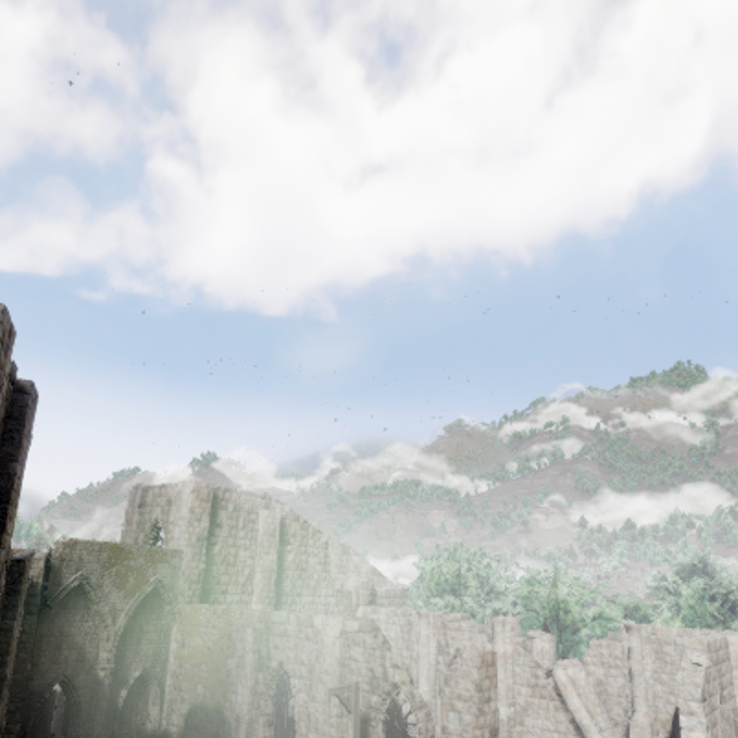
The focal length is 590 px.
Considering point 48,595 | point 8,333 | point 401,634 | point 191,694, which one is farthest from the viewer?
point 401,634

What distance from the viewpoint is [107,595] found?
919 inches

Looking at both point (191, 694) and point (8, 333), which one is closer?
point (8, 333)

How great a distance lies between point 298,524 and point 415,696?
54.0ft

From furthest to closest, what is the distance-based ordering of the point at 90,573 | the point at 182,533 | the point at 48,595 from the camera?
the point at 182,533
the point at 90,573
the point at 48,595

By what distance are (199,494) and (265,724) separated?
11.1 metres

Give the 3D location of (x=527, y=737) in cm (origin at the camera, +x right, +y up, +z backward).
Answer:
(721, -1720, -2696)

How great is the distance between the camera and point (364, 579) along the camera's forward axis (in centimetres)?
3805

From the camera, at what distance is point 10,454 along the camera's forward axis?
42.4 ft

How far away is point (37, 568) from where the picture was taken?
2061cm

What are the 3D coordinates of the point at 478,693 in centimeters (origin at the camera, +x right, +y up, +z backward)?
(321, -988, -1752)

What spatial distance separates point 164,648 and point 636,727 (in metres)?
24.5

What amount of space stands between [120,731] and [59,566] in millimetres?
7958

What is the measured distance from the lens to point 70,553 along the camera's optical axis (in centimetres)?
2226

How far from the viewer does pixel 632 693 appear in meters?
31.7

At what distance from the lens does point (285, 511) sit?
3376 cm

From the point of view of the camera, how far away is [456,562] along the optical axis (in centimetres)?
5075

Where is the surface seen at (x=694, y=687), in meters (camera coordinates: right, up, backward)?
(11.00, -11.04, -20.67)

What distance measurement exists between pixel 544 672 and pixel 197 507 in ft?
64.5

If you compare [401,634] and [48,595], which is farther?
[401,634]

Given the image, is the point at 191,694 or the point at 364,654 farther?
the point at 191,694

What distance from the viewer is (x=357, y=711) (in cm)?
1798

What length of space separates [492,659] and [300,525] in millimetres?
18015
